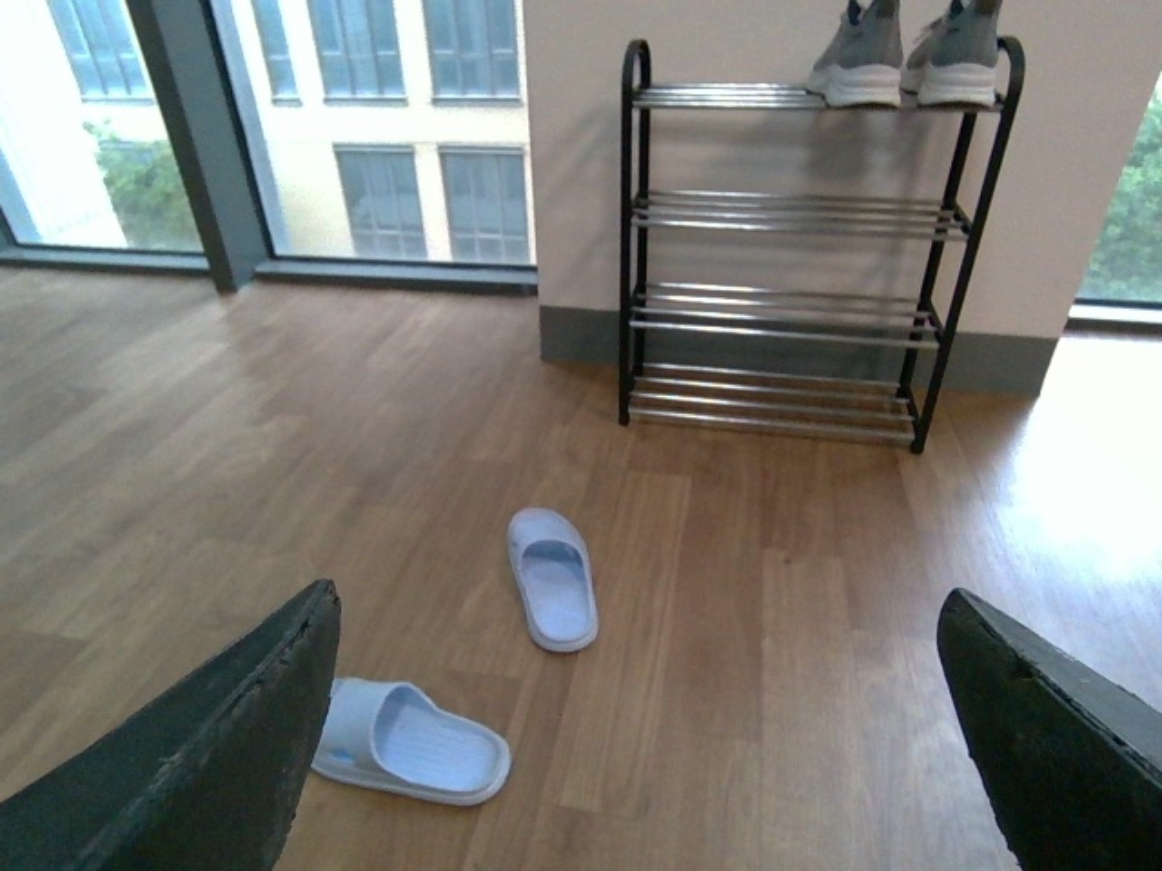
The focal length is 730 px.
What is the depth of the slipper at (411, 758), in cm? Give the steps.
Actual size ≈ 9.0 cm
Endpoints: (404, 794), (425, 696)
Size in pixels = √((425 - 404)² + (794 - 696)²) = 100 px
Distance from the camera = focal length · actual size / size in pixels = 730 · 9.0 / 100 = 65.7 cm
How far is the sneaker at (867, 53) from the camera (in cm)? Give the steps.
Actual size ≈ 9.0 cm
Endpoints: (823, 53), (901, 53)
Size in pixels = 901 - 823 = 78 px
Distance from the camera = focal length · actual size / size in pixels = 730 · 9.0 / 78 = 84.2 cm
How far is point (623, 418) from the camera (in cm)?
119.1
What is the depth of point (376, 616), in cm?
83.8
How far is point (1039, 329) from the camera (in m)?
1.189
